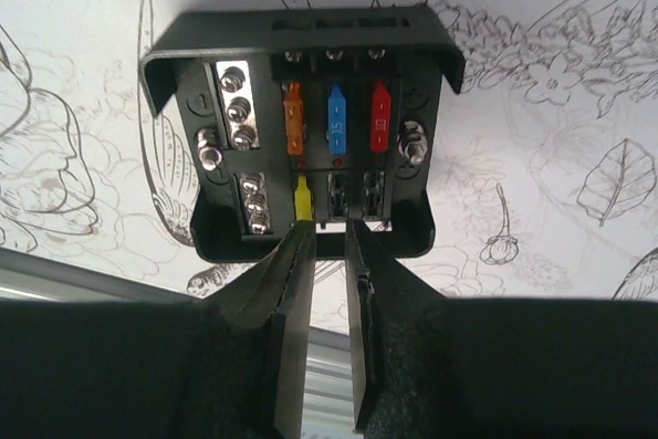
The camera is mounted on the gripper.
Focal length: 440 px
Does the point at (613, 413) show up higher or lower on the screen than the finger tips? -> In the image, the point at (613, 413) appears lower than the finger tips.
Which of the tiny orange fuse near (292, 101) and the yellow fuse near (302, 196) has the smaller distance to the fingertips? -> The yellow fuse — that one's closer.
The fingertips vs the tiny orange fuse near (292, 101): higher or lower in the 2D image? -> The fingertips are lower in the 2D image.
